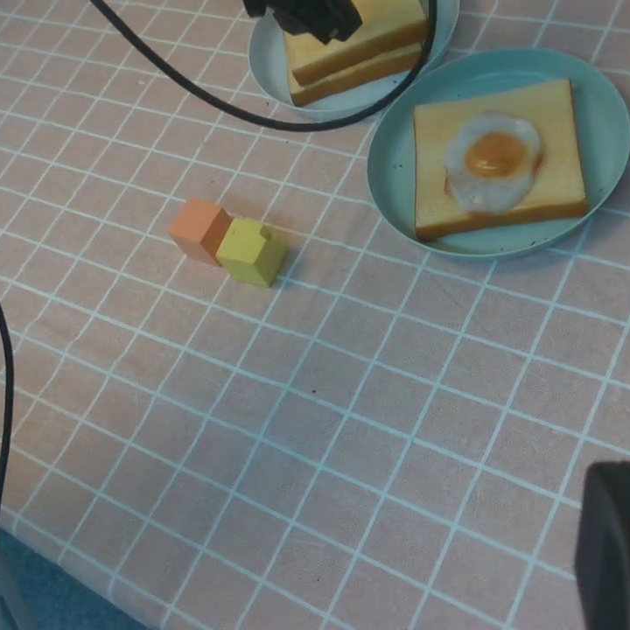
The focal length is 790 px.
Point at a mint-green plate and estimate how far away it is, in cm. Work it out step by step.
Position in the image: (496, 71)
Endpoints: (369, 153), (629, 153)
Span in the image = 629 − 369 = 260 px
Actual span ≈ 19.0 cm
Depth = focal length × actual span / span in the image = 790 × 19.0 / 260 = 57.7 cm
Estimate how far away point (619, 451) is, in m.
0.474
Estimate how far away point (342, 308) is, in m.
0.585
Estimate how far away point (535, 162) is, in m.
0.561
